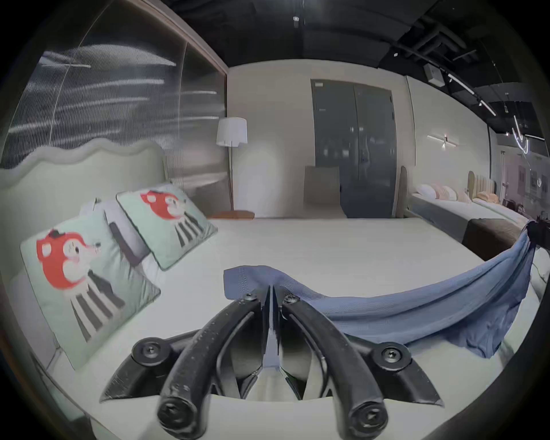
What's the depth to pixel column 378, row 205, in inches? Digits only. 96.6
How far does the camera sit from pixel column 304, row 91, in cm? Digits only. 200.0
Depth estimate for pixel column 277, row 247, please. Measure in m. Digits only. 0.702
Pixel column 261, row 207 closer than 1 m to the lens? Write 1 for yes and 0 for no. 0
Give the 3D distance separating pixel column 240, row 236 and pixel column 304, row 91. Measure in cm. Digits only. 248.1
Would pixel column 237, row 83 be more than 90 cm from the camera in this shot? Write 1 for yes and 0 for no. 1
